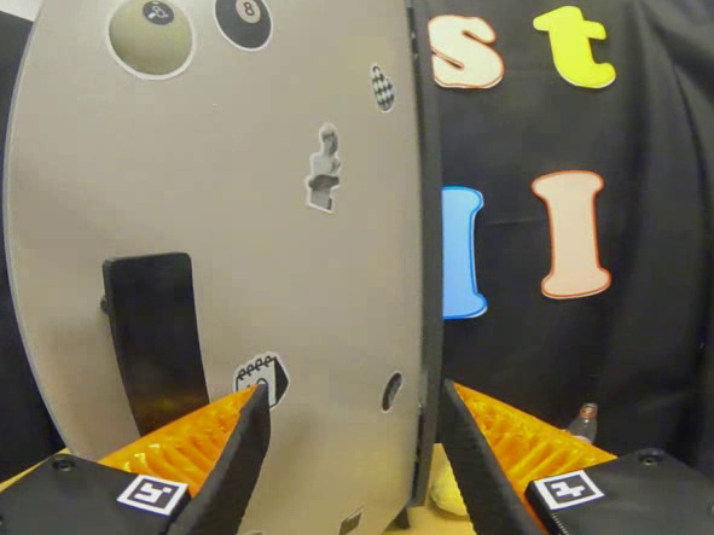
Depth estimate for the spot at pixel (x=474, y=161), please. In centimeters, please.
around 102.9 cm
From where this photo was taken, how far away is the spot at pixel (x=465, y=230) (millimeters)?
around 1035 mm
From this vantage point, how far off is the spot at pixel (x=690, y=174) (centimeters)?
around 82.7 cm
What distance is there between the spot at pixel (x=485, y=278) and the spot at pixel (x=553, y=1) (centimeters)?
around 107.7 cm
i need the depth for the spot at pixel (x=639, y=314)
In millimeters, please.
around 930 mm
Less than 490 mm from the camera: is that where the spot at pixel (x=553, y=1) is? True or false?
false
